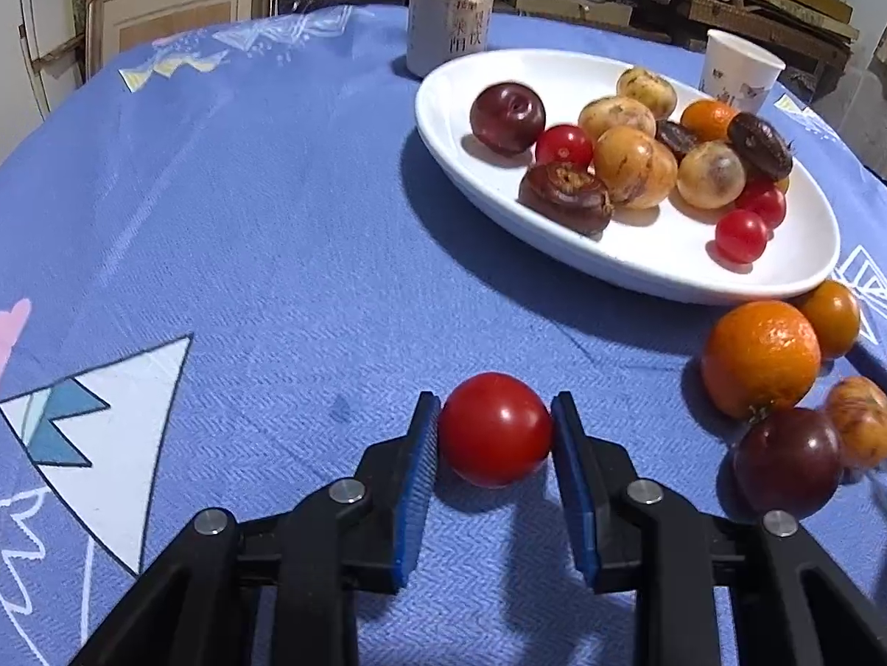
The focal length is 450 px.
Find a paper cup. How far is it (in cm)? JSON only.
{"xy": [740, 73], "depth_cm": 29.2}
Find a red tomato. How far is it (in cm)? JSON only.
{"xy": [493, 422], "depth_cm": 10.6}
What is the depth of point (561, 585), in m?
0.11
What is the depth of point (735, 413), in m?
0.14
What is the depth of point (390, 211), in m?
0.21
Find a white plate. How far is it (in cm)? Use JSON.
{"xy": [572, 83], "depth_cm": 30.6}
